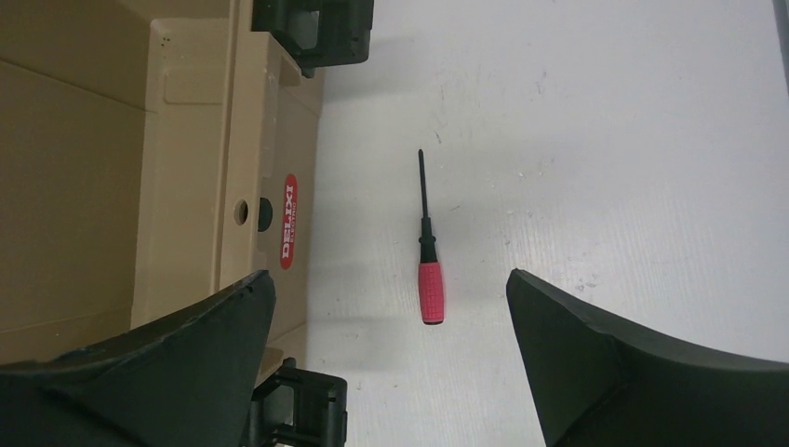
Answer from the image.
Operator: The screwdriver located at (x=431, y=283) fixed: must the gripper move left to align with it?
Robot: Nope.
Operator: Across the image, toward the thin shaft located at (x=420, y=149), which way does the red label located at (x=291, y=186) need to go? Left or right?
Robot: Right.
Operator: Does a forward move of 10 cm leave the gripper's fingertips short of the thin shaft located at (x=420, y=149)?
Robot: Yep.
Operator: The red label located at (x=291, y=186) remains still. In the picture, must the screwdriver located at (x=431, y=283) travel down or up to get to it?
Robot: Up.
